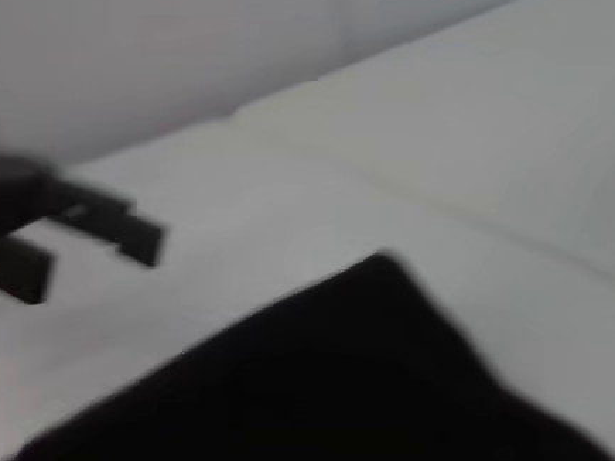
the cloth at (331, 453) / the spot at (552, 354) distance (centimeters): 14
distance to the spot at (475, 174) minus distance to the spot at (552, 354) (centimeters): 20
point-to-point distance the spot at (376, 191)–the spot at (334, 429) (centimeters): 30
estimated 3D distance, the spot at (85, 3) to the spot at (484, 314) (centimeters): 50
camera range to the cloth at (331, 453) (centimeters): 37
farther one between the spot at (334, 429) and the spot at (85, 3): spot at (85, 3)
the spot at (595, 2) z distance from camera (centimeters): 96
